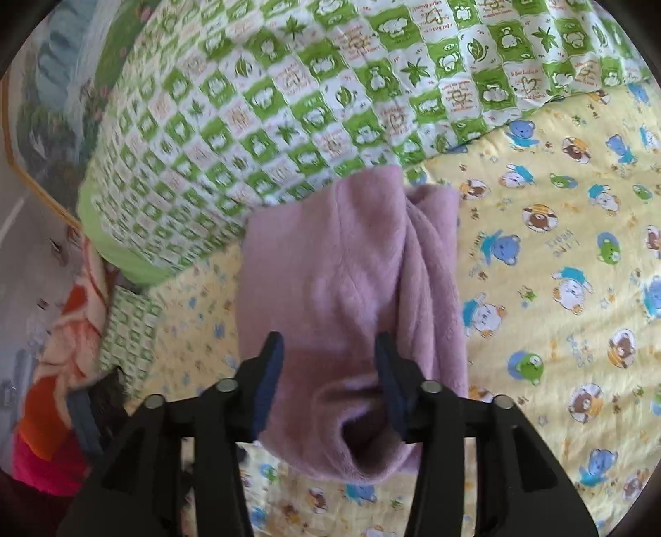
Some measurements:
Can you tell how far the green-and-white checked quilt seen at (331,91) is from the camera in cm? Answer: Around 20.9 centimetres.
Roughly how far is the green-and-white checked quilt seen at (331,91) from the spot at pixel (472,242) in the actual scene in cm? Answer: Somewhere around 19.6 centimetres.
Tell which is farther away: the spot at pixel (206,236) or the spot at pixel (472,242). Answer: Looks like the spot at pixel (206,236).
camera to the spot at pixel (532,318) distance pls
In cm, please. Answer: I'd estimate 13.2 centimetres.
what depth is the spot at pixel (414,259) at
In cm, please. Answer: Close to 16.1 centimetres.
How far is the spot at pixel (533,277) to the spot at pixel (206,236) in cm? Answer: About 49.2 centimetres, straight-line.
